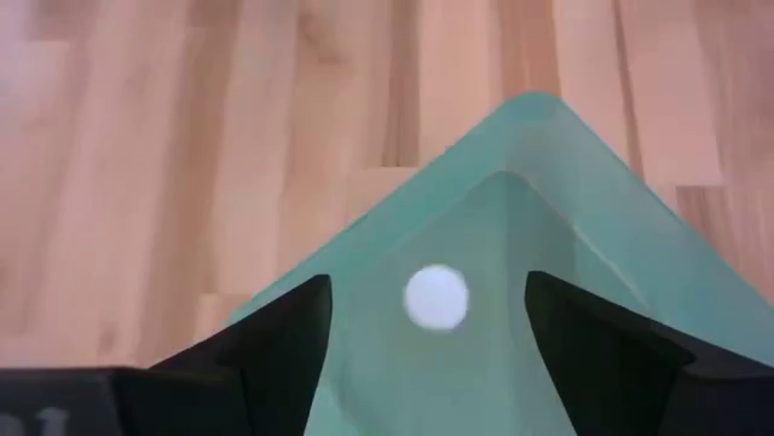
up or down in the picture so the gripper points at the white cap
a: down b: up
a
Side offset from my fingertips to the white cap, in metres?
0.016 m to the right
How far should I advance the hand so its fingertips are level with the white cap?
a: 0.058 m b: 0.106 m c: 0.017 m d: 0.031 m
b
